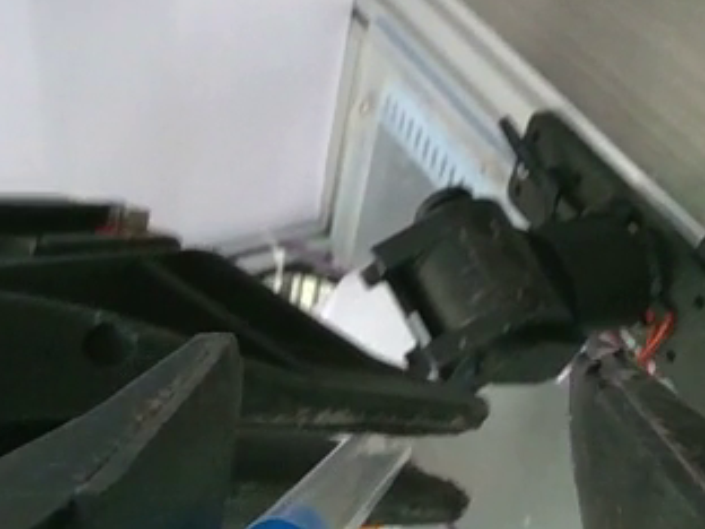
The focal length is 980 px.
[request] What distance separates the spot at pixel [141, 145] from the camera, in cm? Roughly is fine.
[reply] 71 centimeters.
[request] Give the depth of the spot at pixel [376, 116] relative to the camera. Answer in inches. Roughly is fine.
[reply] 29 inches.
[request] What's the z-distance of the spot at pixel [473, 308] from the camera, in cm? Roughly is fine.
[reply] 43 centimeters.
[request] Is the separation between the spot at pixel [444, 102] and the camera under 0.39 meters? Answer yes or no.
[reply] No.
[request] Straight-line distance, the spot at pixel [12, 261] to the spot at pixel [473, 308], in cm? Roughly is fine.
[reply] 28 centimeters.
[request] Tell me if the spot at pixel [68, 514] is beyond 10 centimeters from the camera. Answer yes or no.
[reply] No.
